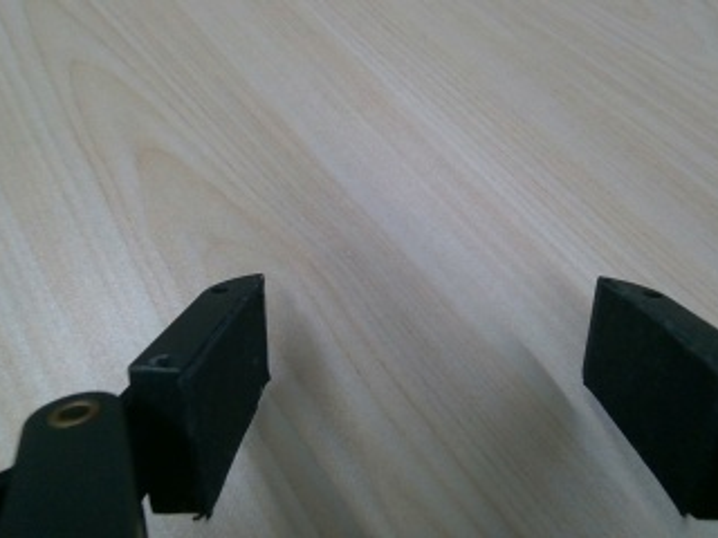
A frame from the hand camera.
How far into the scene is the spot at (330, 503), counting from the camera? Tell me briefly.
I'd estimate 0.097 meters.
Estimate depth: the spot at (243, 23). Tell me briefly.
That's 0.158 meters.
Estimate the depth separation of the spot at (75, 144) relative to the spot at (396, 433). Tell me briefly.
0.033 meters more distance.
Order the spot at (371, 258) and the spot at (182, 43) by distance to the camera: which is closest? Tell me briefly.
That would be the spot at (371, 258).
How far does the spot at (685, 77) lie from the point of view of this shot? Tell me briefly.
0.151 meters, roughly.
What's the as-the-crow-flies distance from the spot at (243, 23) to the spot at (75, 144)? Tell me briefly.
Close to 0.065 meters.
